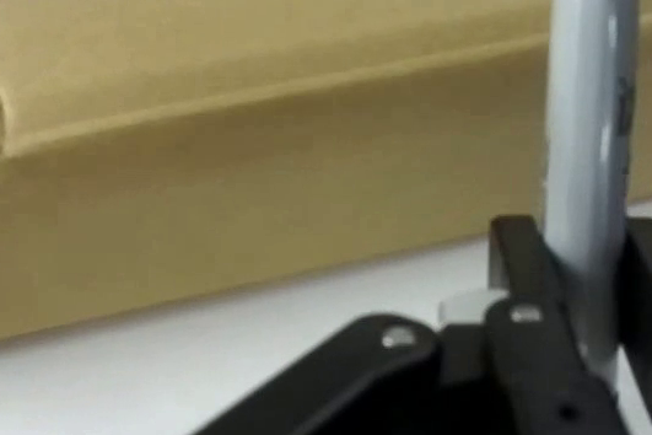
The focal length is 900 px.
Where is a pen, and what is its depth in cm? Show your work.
Pixel: (593, 38)
Opposite edges: (546, 143), (628, 148)
Size in the image = sqrt((628 - 546)^2 + (148 - 143)^2) = 82 px
True size: about 1.4 cm
Distance from the camera = focal length * true size / size in the image = 900 * 1.4 / 82 = 15.4 cm
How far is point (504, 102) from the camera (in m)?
0.221
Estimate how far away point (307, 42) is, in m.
0.204
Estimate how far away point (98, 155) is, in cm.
19.1
